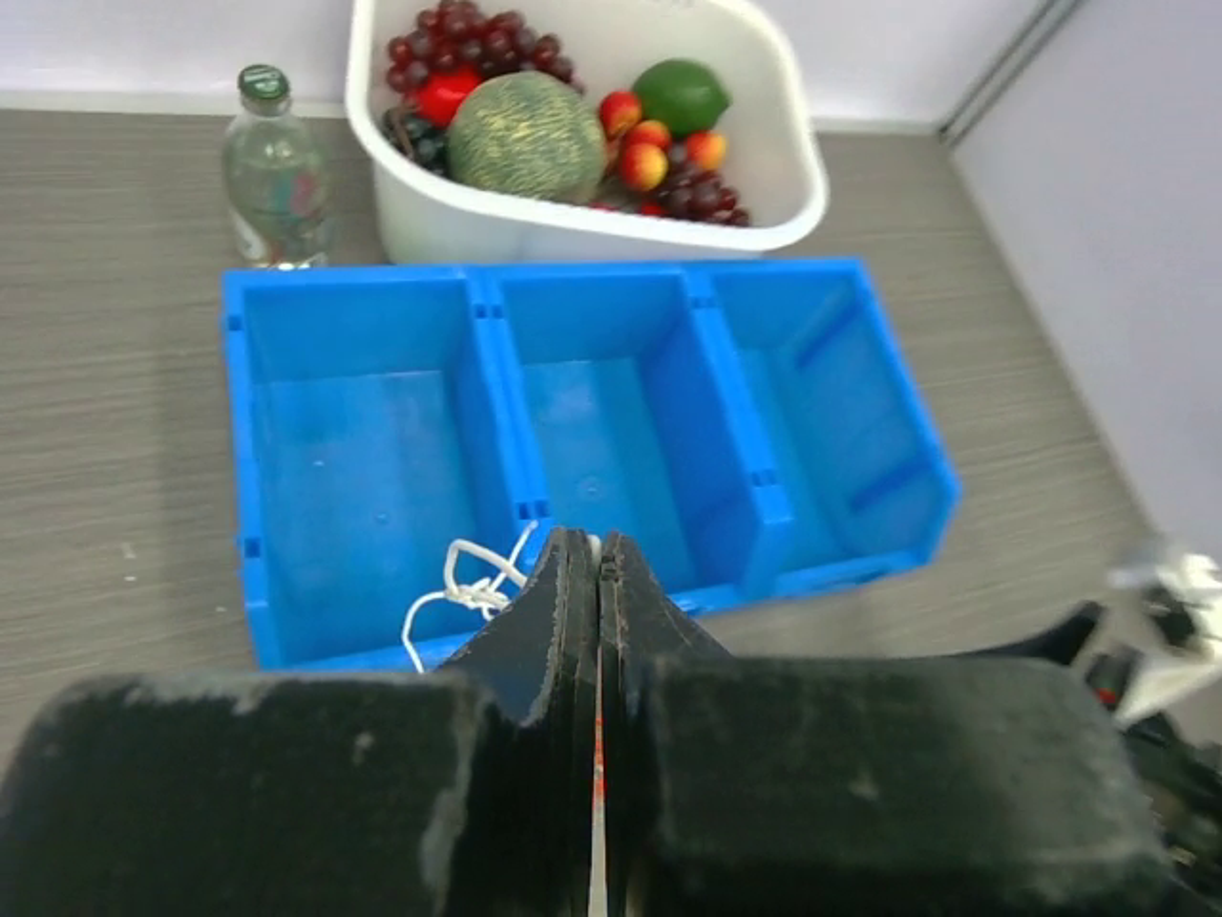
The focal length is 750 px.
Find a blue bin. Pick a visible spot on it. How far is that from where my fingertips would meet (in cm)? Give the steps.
Where the fingertips would meet: pixel (595, 554), depth ≈ 14.9 cm
Blue bin: pixel (363, 459), depth ≈ 52.0 cm
Ahead = object depth - fingertip depth = 52.0 - 14.9 = 37.1 cm
Right of the fingertips ≈ -17.0 cm
Down from the fingertips ≈ -2.0 cm
Straight-line distance = sqrt(ahead^2 + right^2 + down^2) = sqrt(37.1^2 + (-17.0)^2 + (-2.0)^2) = 40.9 cm
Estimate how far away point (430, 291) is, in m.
0.47
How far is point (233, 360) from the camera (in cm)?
41.1
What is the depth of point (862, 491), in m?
0.59
